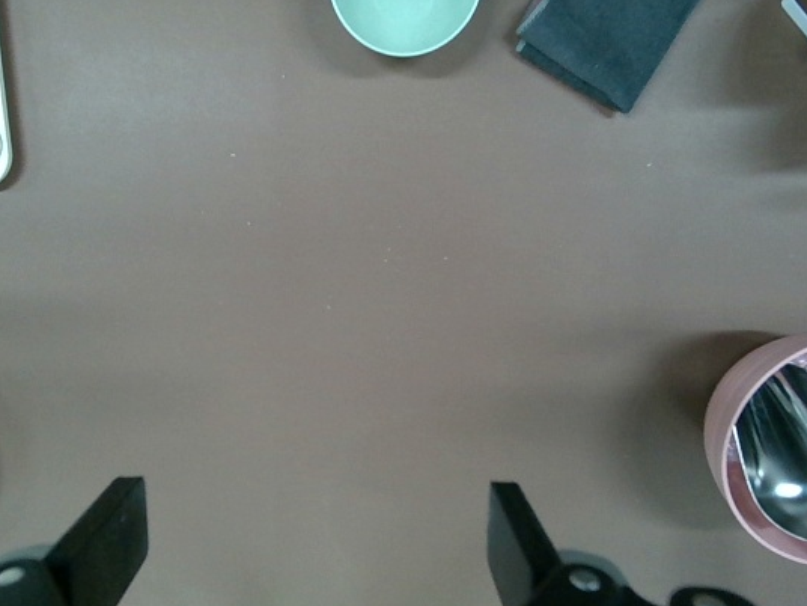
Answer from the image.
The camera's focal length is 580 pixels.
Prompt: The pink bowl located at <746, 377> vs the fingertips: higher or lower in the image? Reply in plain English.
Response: The pink bowl located at <746, 377> is higher in the image.

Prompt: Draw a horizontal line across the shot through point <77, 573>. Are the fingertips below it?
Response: No.

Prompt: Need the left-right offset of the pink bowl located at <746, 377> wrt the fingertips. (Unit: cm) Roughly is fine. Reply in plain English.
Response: The lateral move that lines the hand up with the pink bowl located at <746, 377> is 33 centimeters right.

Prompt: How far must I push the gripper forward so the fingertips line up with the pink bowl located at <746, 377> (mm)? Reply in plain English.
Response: Only counting the approach direction, the pink bowl located at <746, 377> is forward of the fingertip plane by 297 millimeters.

